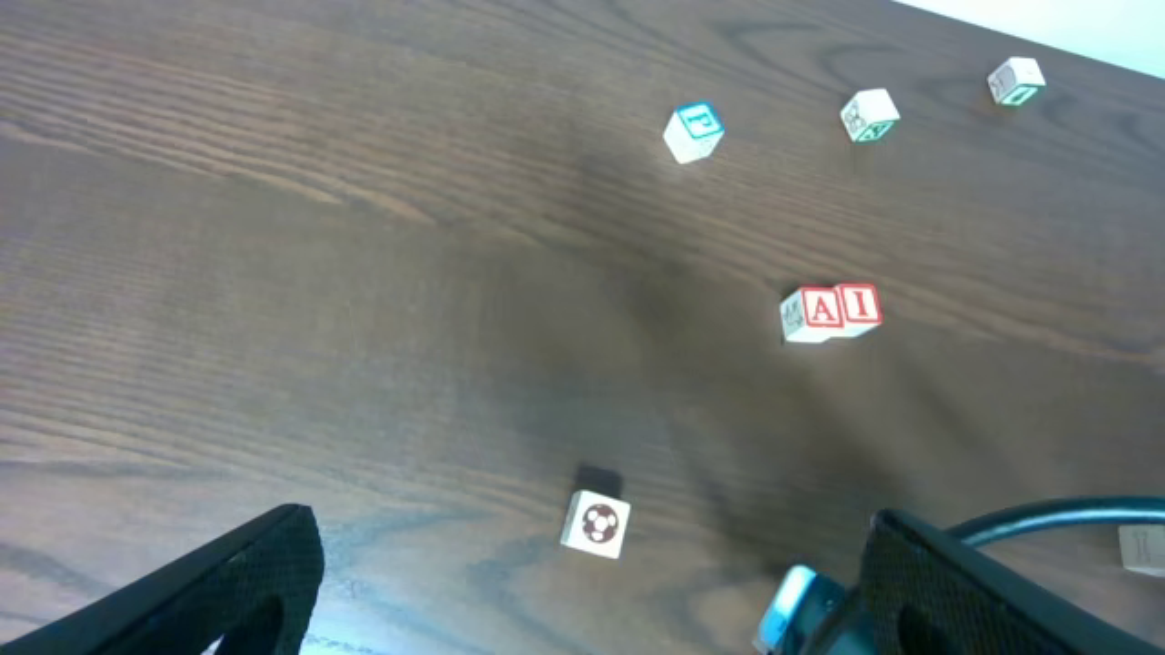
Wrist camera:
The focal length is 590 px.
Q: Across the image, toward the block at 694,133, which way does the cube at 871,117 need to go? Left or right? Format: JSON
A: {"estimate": "left"}
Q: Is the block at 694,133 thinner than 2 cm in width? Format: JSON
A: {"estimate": false}
